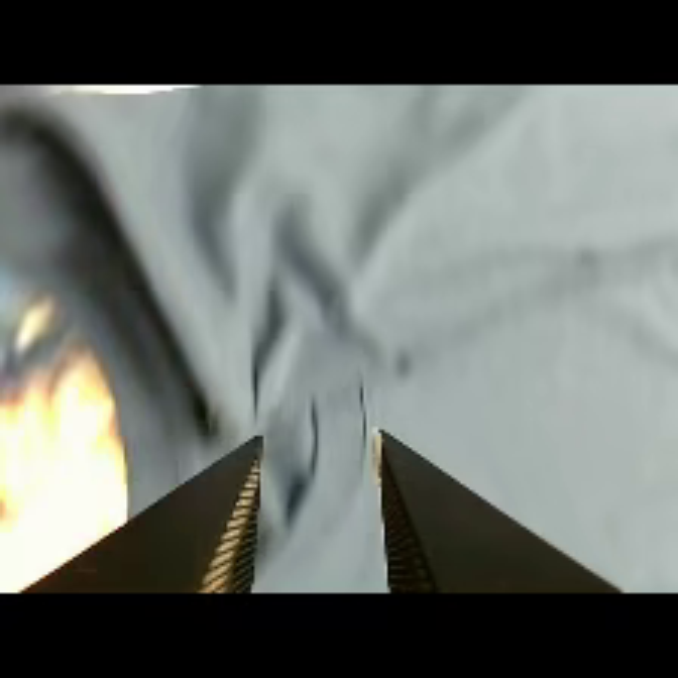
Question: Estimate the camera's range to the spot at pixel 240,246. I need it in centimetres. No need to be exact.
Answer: Around 27 centimetres.

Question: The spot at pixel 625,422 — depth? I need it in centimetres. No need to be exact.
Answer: The spot at pixel 625,422 sits about 38 centimetres away.

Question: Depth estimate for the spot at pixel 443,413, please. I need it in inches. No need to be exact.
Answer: About 13 inches from the camera.

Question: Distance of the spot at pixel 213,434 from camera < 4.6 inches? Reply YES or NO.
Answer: NO

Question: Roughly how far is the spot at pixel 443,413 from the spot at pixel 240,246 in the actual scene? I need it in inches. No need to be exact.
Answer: Roughly 5 inches in a straight line.

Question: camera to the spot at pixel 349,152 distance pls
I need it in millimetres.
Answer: I'd estimate 289 millimetres.

